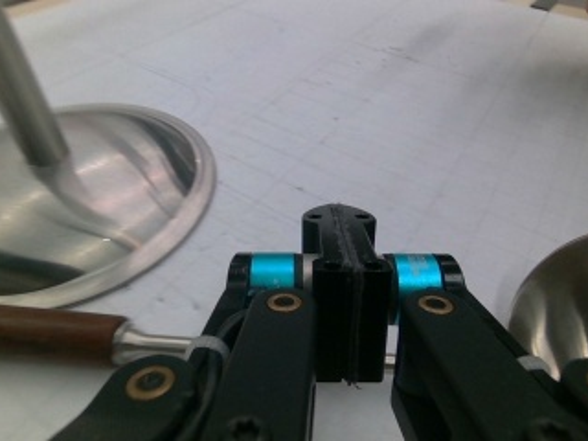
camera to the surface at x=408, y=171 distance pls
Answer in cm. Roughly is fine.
About 22 centimetres.
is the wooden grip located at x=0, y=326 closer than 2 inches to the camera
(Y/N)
N.
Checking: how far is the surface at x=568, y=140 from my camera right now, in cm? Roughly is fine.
About 24 centimetres.
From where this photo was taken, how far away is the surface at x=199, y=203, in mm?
About 190 millimetres.
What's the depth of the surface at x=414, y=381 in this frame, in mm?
About 67 millimetres.
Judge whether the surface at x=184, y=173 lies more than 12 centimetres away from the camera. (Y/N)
Y.
